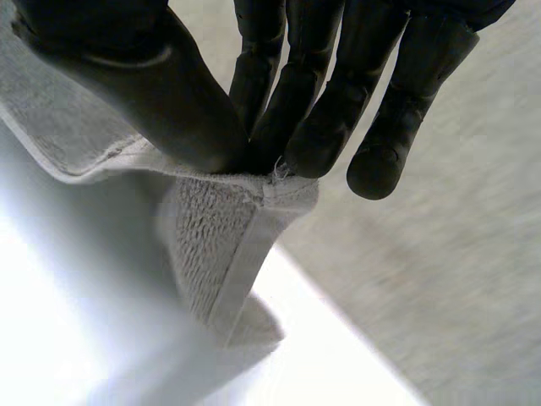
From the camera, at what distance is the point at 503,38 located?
46.5 cm

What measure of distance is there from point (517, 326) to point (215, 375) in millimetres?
454

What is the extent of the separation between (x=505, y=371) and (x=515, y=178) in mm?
299

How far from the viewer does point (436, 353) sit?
0.551 metres

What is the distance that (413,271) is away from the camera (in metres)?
0.553

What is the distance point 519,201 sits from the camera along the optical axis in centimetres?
47.8

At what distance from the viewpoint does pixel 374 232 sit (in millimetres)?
574

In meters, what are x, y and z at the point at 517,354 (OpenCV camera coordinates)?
(0.379, 0.234, 0.500)

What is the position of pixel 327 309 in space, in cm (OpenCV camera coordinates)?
(10.9, 19.7, 60.2)

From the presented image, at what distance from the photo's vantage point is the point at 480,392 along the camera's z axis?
52.8 centimetres

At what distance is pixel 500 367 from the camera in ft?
1.682

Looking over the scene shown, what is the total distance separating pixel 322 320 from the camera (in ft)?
1.837

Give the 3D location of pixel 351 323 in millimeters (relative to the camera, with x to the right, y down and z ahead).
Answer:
(154, 226, 610)

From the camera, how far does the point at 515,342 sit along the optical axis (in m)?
0.500

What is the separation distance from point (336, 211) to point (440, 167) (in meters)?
0.182

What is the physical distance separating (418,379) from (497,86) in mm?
486

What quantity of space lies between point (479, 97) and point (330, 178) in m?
0.255

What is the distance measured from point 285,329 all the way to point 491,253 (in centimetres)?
33.2
